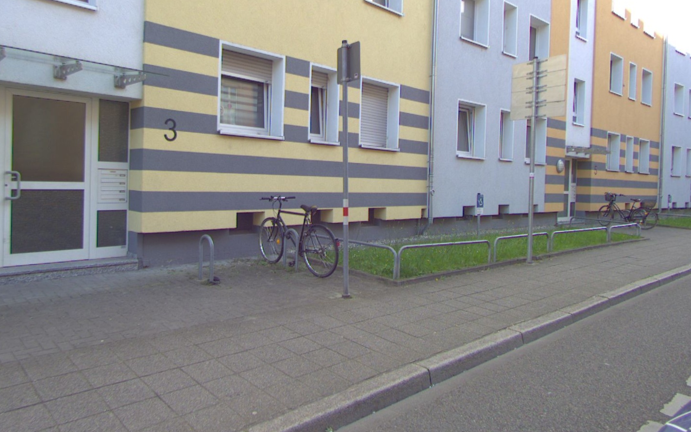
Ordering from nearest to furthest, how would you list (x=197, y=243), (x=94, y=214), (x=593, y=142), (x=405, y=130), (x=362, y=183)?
(x=94, y=214) < (x=197, y=243) < (x=362, y=183) < (x=405, y=130) < (x=593, y=142)

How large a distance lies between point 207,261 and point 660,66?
874 inches

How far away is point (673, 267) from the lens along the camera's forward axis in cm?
935

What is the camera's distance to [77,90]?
5719 millimetres

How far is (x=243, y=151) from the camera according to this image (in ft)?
24.5

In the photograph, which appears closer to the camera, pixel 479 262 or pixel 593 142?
pixel 479 262

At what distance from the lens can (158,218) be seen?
6.46 m

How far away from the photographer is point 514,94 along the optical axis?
9161mm

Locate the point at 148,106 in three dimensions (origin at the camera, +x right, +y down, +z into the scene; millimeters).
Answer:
(-2665, -1423, 6200)

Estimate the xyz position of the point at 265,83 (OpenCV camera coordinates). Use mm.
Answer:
(-1388, -2212, 8154)

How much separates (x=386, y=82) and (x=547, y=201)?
24.9ft

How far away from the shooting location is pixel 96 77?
226 inches

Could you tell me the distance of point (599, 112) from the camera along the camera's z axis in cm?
1752

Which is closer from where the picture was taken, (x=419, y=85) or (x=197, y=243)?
(x=197, y=243)

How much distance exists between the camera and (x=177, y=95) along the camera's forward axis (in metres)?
6.53

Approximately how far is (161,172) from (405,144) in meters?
5.63

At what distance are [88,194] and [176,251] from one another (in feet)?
4.75

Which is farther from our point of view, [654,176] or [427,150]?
[654,176]

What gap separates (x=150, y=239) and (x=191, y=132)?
1581mm

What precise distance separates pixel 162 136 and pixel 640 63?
65.8ft

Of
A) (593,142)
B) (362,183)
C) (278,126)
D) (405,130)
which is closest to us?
(278,126)

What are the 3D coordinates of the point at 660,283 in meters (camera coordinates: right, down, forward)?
(4.89, 0.99, 8.22)

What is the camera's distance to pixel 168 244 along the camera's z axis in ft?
22.2
